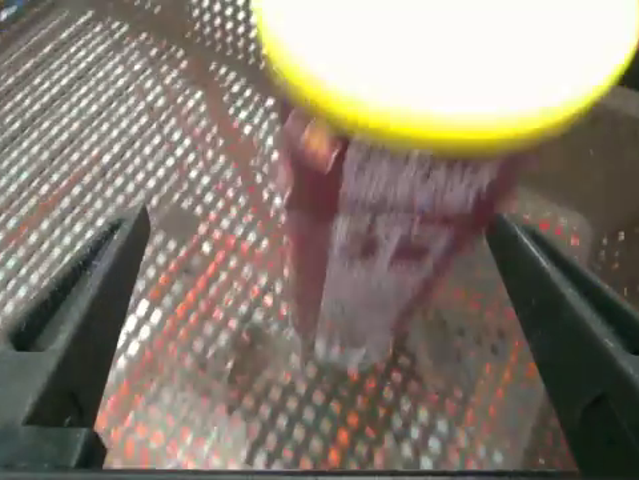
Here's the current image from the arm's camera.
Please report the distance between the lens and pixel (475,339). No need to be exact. roughly 25 cm
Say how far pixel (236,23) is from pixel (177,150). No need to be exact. roughly 11 cm
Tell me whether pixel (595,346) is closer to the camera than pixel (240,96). yes
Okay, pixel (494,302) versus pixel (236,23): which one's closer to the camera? pixel (494,302)
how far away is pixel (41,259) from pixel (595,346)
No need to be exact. roughly 29 cm
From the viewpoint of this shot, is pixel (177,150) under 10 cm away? no
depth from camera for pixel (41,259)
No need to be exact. roughly 26 cm
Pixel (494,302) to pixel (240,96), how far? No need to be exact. roughly 21 cm
